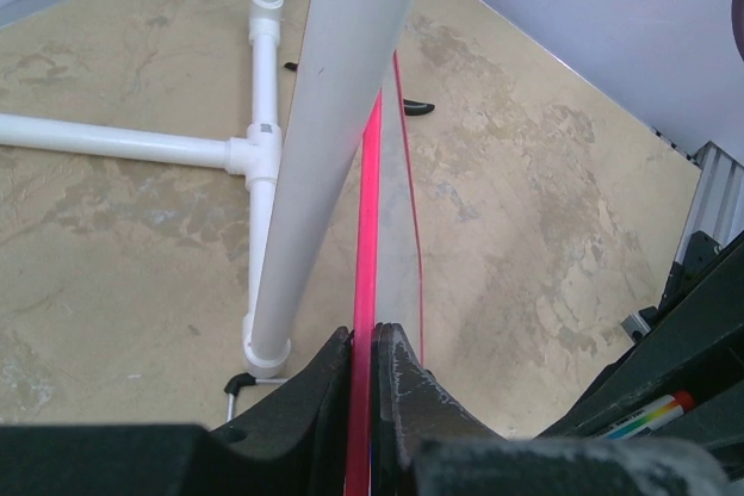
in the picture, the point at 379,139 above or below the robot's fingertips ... above
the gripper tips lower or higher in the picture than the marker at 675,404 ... higher
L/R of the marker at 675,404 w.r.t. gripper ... right
